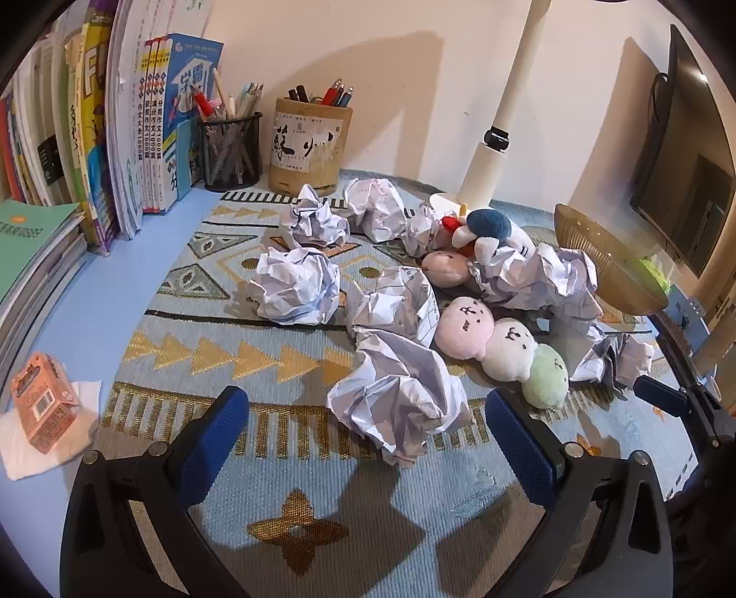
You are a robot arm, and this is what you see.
How far away does pixel column 468, row 460 sit from the point where this was shot?
13.4cm.
Is the patterned mat at pixel column 221, row 354 at a shallower depth than the brown pen pot at pixel column 311, row 145? True or false?
True.
How far does the camera sit from pixel column 517, row 117?
33.3cm.
Estimate the true distance between pixel column 341, row 194 and pixel column 557, row 304.
28.6cm.
Checking: how far is pixel column 466, row 392 from my camera right now?
16.8cm.
For this image, determine the depth of pixel column 557, row 304.
17.0cm.
